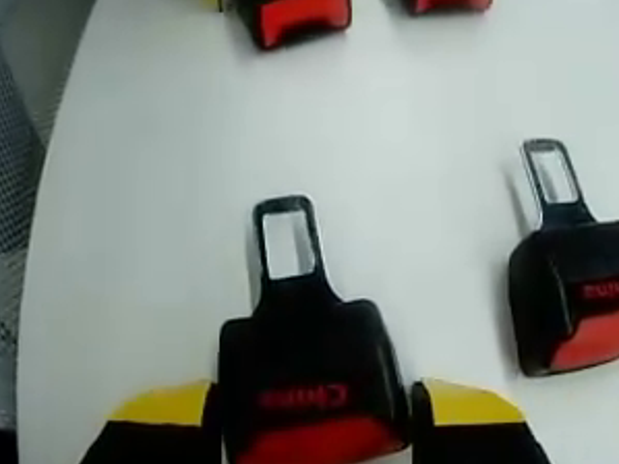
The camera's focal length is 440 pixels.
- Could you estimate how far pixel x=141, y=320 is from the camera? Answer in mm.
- 150 mm
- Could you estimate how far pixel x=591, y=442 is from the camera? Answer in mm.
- 120 mm
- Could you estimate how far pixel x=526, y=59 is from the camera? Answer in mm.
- 204 mm
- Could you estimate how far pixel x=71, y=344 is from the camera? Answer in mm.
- 145 mm
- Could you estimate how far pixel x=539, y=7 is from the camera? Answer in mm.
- 226 mm
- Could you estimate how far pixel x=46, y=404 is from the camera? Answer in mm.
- 134 mm
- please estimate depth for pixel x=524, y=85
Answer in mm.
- 195 mm
